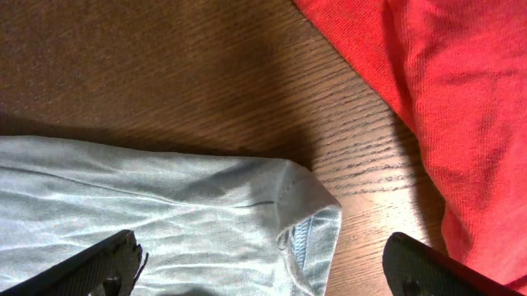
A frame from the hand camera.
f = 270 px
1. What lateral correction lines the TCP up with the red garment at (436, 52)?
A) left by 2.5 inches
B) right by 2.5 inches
B)
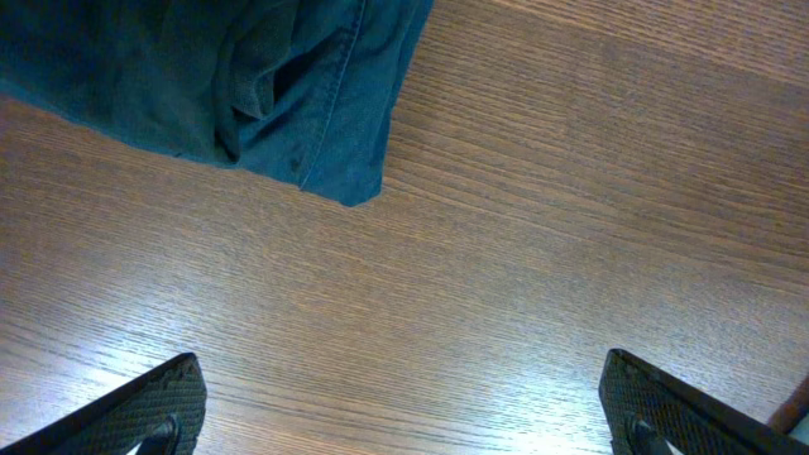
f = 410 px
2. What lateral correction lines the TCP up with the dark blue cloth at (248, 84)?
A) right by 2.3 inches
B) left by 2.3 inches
B)
